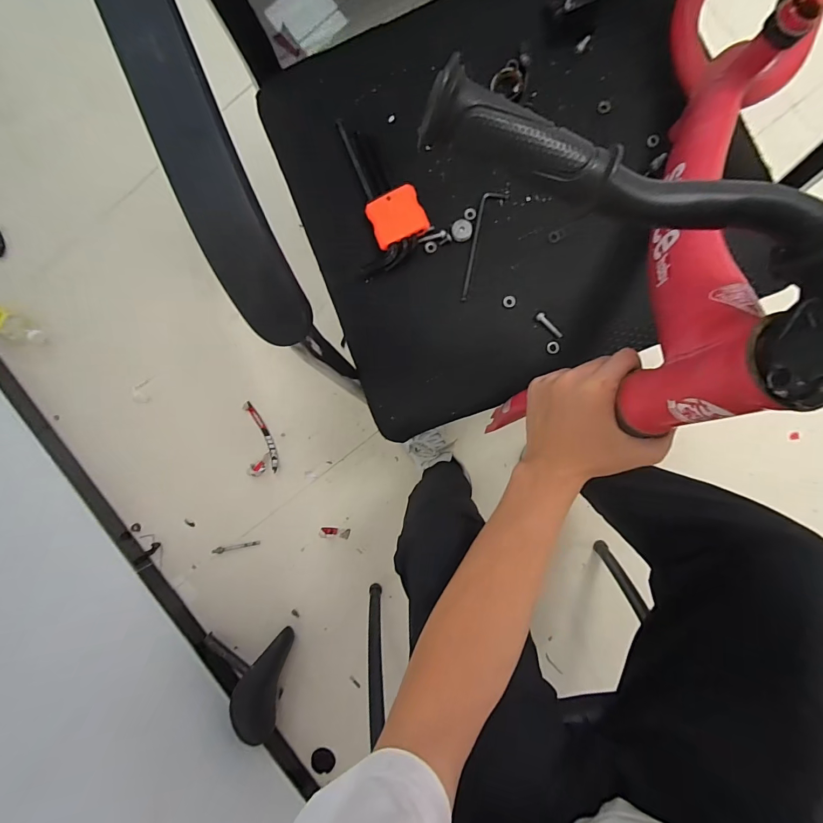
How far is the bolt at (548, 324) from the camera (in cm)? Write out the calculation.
Opposite edges: (536, 313), (561, 338)
True size: about 3.7 cm
Apparent size = sqrt((561 - 536)^2 + (338 - 313)^2) = 35 px
Focal length: about 400 px
Depth = focal length * true size / apparent size = 400 * 3.7 / 35 = 42.3 cm
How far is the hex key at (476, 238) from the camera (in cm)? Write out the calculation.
Opposite edges: (503, 193), (461, 301)
True size: about 12.4 cm
Apparent size = sqrt((503 - 461)^2 + (301 - 193)^2) = 116 px
Depth = focal length * true size / apparent size = 400 * 12.4 / 116 = 42.8 cm
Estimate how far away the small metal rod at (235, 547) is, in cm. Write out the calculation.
Opposite edges: (211, 552), (260, 541)
True size: about 11.7 cm
Apparent size = sqrt((260 - 211)^2 + (552 - 541)^2) = 50 px
Depth = focal length * true size / apparent size = 400 * 11.7 / 50 = 93.6 cm
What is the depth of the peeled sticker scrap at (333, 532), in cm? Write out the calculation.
Opposite edges: (319, 531), (350, 533)
True size: about 7.0 cm
Apparent size = sqrt((350 - 319)^2 + (533 - 531)^2) = 31 px
Depth = focal length * true size / apparent size = 400 * 7.0 / 31 = 90.3 cm
